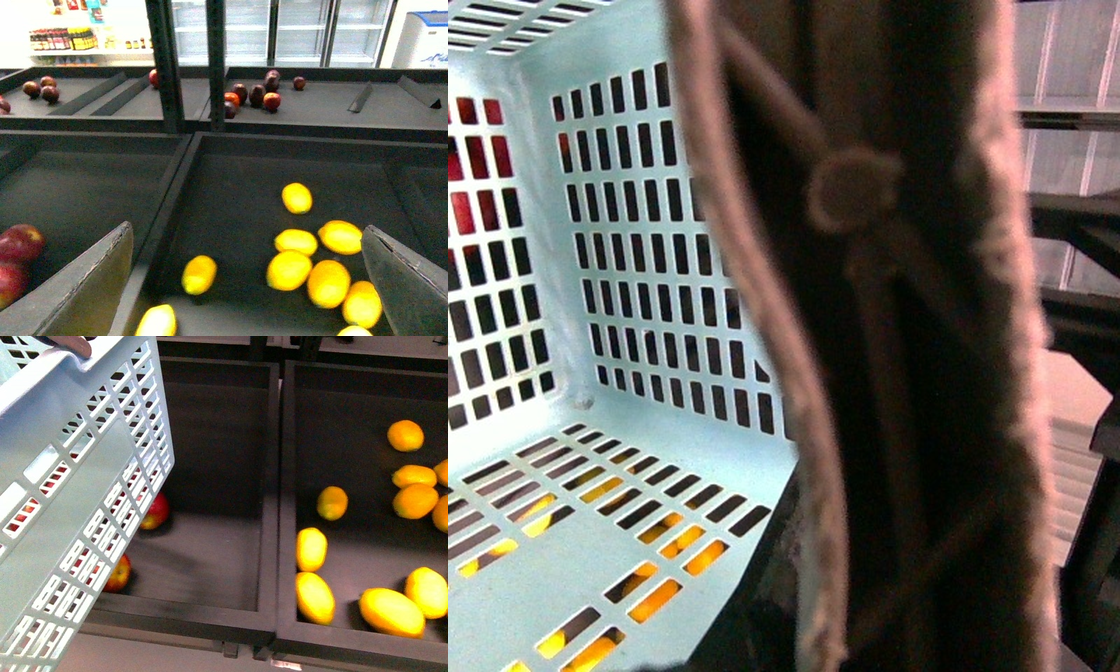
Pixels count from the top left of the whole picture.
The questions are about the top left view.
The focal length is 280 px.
Would a ruler show the lemons at <200, 274> as wider than 3 cm? Reply YES or NO. Answer: YES.
How far off is the lemons at <200, 274> from whoever took this picture? Round it. Reply in plain English. Answer: Looks like 51 cm.
